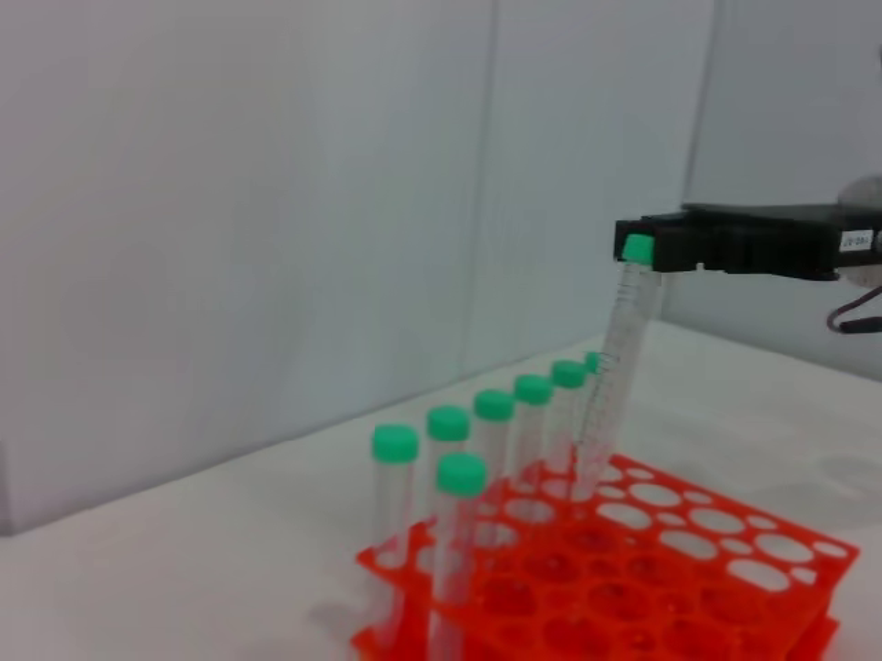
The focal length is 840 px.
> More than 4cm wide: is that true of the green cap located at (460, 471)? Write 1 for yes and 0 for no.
0
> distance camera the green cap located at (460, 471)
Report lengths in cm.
34.4cm
